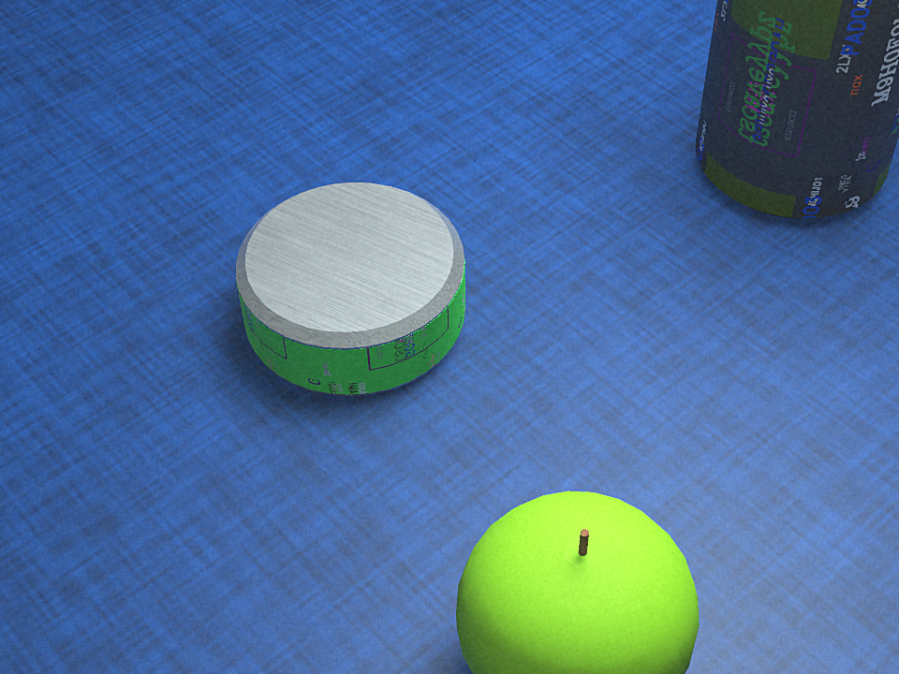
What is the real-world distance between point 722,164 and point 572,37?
4.87 inches

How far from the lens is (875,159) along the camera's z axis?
55.4 centimetres

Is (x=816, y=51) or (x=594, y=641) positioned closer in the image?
(x=594, y=641)

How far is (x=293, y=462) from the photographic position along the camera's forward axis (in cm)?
49.9

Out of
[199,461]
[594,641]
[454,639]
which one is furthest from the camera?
[199,461]

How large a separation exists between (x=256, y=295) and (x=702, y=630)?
0.637 ft

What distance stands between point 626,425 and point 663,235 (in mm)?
99

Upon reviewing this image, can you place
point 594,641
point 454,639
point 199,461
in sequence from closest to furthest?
point 594,641, point 454,639, point 199,461

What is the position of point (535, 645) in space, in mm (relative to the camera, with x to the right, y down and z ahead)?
(24, 85, 388)

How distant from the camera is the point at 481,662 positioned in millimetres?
402

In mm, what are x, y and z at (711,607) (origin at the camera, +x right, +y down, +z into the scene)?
(86, 88, 459)

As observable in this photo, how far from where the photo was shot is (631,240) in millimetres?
569

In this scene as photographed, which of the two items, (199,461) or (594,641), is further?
(199,461)

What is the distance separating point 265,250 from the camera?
1.705 feet

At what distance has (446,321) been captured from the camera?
0.51m

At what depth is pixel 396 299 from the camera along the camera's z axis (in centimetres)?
50.3

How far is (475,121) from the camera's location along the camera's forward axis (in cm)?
61.9

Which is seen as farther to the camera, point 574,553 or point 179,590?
point 179,590

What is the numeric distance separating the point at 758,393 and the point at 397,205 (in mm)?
152

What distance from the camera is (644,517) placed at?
41.5cm

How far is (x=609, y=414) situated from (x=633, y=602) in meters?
0.13

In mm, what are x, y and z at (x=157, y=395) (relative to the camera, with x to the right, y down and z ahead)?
(-108, 22, 520)

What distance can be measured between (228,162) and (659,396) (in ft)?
0.71
